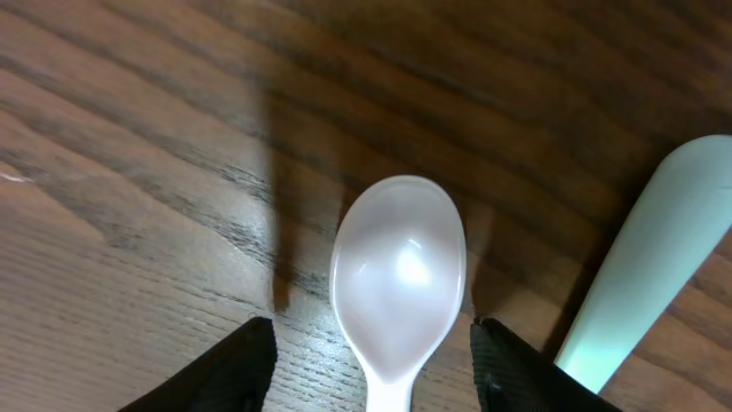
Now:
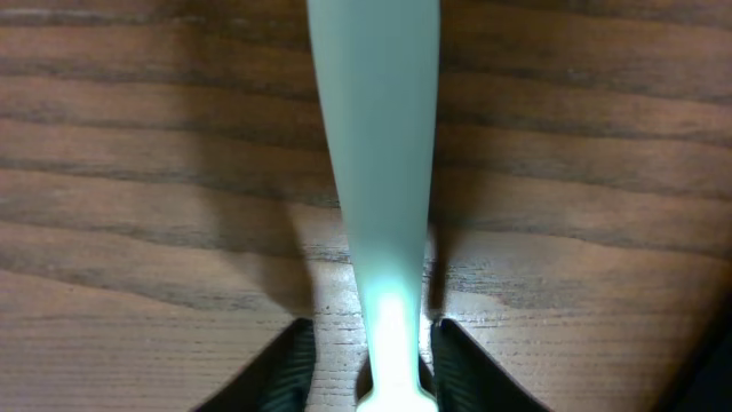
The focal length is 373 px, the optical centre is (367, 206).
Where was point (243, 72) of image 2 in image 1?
[560, 183]
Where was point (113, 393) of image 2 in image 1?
hidden
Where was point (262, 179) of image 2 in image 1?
[514, 260]
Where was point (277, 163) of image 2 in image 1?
[534, 253]
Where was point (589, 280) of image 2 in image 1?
out of view
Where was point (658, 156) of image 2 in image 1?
out of view
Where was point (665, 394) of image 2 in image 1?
out of view
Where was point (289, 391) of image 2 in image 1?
on the gripper
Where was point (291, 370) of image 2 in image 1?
on the gripper
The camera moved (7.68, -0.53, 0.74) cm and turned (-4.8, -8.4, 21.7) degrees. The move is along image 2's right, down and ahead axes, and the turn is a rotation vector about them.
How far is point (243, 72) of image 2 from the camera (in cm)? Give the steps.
Match in image 1: (560, 183)
Lens distortion: small
Without the rotation = (560, 183) rotated by (4.8, 8.4, -21.7) degrees = (607, 60)
Parallax in x = 607 - 243 = 364 px
Pixels from centre = 607 - 367 = 240 px
Depth = (focal length * move right - pixels from centre * move ahead) / parallax = (373 * 7.68 - 240 * 0.74) / 364 = (2864.64 - 177.6) / 364 = 2687.04 / 364 = 7.4 cm
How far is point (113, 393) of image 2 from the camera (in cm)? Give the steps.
Match in image 1: hidden, so can't triangulate
Depth by eye: about 11.5 cm
